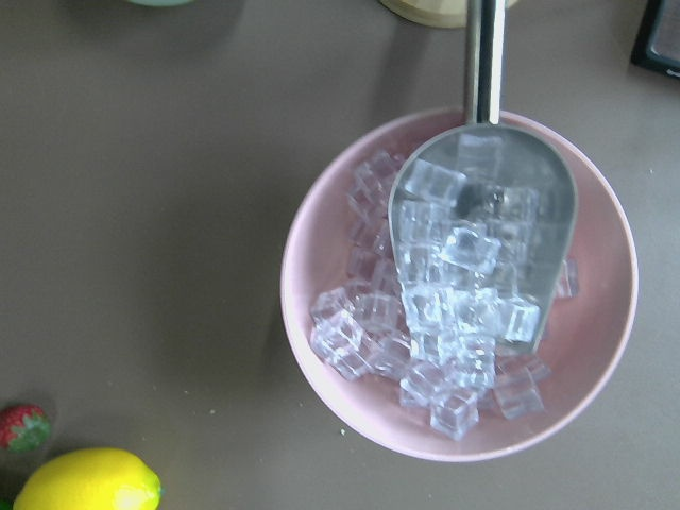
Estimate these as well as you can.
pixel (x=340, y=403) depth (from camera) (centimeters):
28.4
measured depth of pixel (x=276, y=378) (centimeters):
36.9
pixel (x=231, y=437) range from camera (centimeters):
36.8
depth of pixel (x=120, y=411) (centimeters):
36.3
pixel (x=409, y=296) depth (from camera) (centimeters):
28.5
